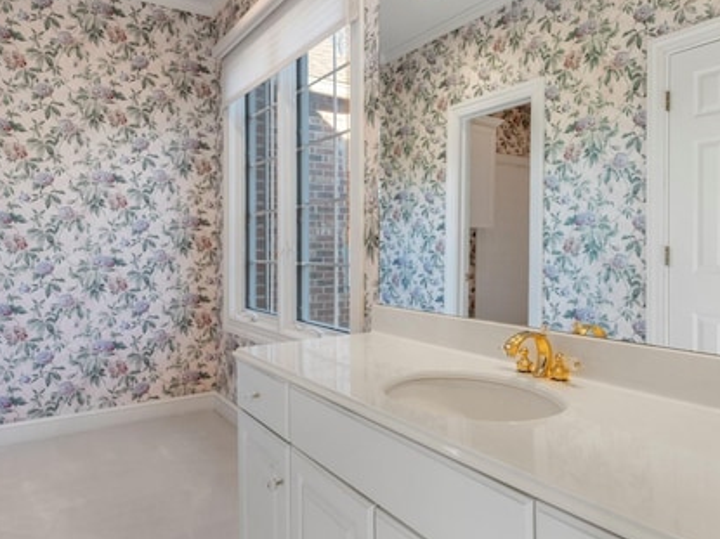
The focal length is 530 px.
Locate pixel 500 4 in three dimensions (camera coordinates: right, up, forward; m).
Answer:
(0.38, 0.73, 1.42)

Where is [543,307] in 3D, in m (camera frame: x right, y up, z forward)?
(0.47, -0.09, 1.35)

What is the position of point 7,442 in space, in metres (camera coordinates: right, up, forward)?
(-1.94, -0.95, 2.99)

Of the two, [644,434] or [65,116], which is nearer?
[644,434]

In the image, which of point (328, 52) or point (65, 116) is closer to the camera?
point (328, 52)

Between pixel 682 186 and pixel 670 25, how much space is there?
1.08ft

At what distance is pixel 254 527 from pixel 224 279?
6.77 feet

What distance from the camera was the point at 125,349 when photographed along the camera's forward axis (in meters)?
3.29

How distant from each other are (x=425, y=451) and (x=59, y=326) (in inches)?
112

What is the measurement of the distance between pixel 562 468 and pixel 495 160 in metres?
0.93

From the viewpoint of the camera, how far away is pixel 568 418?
3.23ft

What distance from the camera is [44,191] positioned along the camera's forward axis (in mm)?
3005

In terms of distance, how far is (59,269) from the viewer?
10.1 feet

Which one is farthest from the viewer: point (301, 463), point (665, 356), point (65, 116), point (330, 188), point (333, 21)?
point (65, 116)

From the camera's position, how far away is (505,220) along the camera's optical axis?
142 cm

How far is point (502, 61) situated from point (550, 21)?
17cm

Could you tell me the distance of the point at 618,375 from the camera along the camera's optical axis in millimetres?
1171

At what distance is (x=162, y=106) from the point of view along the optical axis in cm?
331

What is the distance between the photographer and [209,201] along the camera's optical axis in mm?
3510

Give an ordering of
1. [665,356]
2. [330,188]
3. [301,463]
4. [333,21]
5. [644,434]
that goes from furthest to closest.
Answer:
[330,188] > [333,21] > [301,463] > [665,356] > [644,434]

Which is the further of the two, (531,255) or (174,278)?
(174,278)

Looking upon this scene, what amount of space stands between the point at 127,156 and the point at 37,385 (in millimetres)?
1413

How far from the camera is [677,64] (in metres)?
1.03
